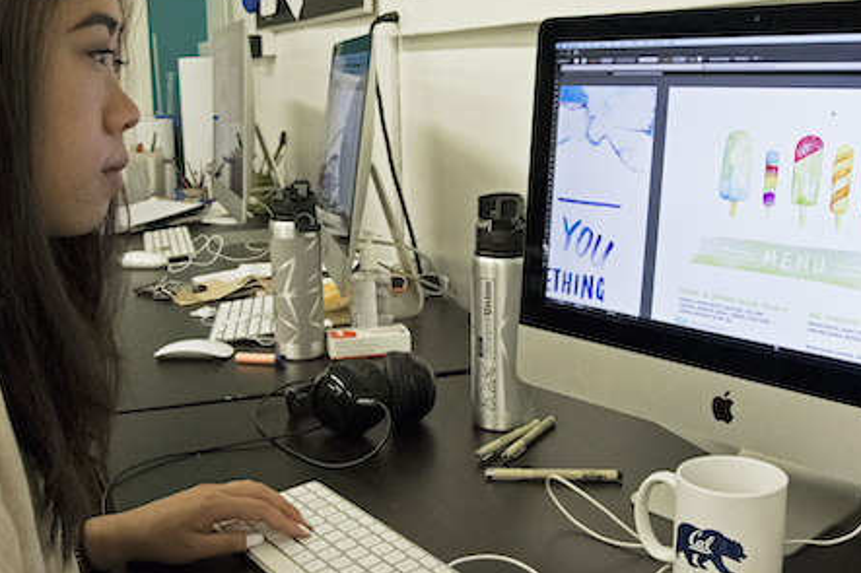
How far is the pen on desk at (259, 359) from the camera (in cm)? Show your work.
Edges: (234, 357), (285, 360)
True size ~ 7.3 cm
Size in pixels = sqrt((285 - 234)**2 + (360 - 357)**2) = 51 px
Focal length ~ 890 px
Depth = focal length * true size / size in pixels = 890 * 7.3 / 51 = 127.4 cm
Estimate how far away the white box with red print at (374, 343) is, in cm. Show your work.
Edges: (326, 345), (412, 338)
True size ~ 12.2 cm
Size in pixels = sqrt((412 - 326)**2 + (345 - 338)**2) = 86 px
Depth = focal length * true size / size in pixels = 890 * 12.2 / 86 = 126.3 cm
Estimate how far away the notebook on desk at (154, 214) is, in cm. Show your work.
Edges: (115, 228), (203, 203)
True size ~ 25.0 cm
Size in pixels = sqrt((203 - 115)**2 + (228 - 203)**2) = 91 px
Depth = focal length * true size / size in pixels = 890 * 25.0 / 91 = 244.5 cm
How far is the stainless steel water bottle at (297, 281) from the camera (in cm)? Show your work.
Edges: (293, 181), (302, 361)
True size ~ 25.3 cm
Size in pixels = sqrt((302 - 293)**2 + (361 - 181)**2) = 180 px
Depth = focal length * true size / size in pixels = 890 * 25.3 / 180 = 125.1 cm
